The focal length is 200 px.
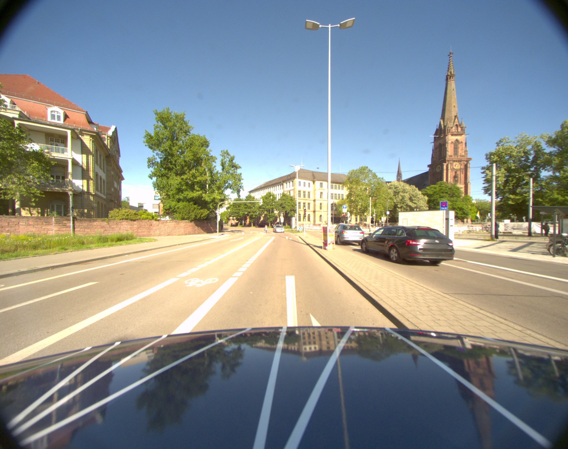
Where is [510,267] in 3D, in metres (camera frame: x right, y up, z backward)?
(9.04, -1.62, -8.01)

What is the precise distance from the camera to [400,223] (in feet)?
65.4

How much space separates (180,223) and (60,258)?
19.7 metres

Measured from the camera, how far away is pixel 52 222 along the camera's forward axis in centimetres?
1921

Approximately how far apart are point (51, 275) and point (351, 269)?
11022 mm

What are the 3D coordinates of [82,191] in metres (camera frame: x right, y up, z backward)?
(-29.87, 5.22, -29.41)

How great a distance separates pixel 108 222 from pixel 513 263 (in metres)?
32.5

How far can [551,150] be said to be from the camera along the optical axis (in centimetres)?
4071

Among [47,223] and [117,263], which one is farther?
[47,223]

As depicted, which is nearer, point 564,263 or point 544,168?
point 564,263

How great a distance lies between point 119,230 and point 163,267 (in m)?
20.2

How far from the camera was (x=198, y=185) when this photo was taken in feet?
105

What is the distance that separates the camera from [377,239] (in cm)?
911

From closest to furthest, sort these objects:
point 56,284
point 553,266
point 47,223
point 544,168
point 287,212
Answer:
point 56,284
point 553,266
point 47,223
point 544,168
point 287,212

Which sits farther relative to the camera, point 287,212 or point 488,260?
point 287,212

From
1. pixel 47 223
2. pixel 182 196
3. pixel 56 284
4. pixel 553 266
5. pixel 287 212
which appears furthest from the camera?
pixel 287 212

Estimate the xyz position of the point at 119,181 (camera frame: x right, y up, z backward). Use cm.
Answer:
(-4229, 1142, -5089)

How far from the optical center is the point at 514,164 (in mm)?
39974

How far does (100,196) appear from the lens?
33123mm

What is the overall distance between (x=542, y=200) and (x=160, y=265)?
57966 mm

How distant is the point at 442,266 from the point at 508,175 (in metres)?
52.8

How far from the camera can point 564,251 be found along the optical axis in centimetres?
969

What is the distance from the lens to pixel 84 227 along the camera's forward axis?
819 inches
